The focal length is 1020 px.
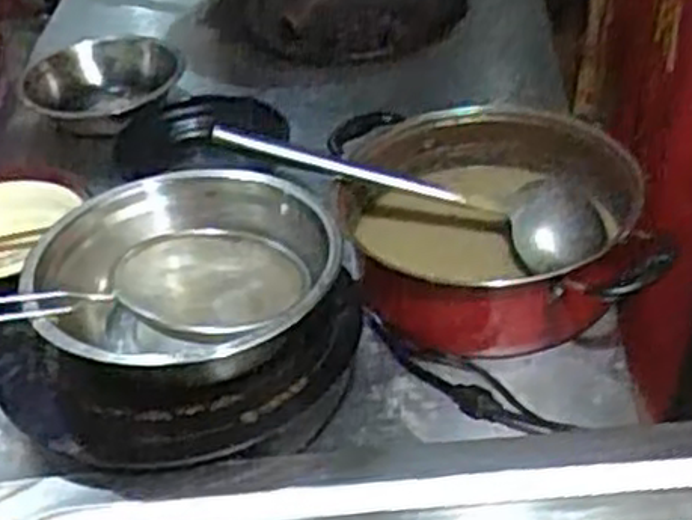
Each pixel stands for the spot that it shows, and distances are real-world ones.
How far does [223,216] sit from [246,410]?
0.656ft

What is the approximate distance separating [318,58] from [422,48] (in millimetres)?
137

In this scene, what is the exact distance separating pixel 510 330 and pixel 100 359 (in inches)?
13.40

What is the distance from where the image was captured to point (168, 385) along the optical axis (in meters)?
0.734

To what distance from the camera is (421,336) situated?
85.0 centimetres

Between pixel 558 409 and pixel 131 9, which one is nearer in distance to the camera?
pixel 558 409

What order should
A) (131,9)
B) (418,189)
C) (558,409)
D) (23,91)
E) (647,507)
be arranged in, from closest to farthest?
(647,507) → (558,409) → (418,189) → (23,91) → (131,9)

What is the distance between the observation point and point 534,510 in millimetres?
649

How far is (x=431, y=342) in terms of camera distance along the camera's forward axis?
85.0 centimetres

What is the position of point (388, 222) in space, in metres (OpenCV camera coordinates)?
(0.039, -0.034, 0.934)

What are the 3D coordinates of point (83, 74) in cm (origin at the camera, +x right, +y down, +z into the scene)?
(-31.6, -22.3, 124.4)

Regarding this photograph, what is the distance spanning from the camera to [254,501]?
676 mm

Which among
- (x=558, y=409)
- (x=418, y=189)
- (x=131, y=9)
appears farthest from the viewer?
(x=131, y=9)

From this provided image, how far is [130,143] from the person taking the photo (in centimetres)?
114.5

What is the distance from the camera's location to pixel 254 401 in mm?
722

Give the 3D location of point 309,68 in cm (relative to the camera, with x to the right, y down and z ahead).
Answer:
(-4.7, -25.1, 135.1)

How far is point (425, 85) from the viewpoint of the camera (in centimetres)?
136.0

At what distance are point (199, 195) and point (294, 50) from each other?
1.783ft

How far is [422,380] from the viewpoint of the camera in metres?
0.817

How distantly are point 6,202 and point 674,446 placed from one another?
2.108 ft

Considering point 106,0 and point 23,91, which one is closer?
point 23,91

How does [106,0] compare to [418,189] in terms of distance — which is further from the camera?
[106,0]

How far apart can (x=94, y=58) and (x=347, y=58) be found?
323 mm
